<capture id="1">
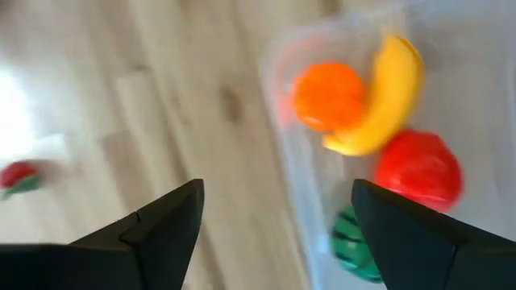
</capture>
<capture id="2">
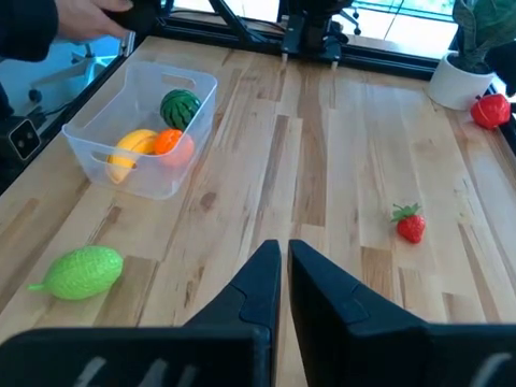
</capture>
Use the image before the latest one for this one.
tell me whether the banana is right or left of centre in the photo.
right

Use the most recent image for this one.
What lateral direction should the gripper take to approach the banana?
left

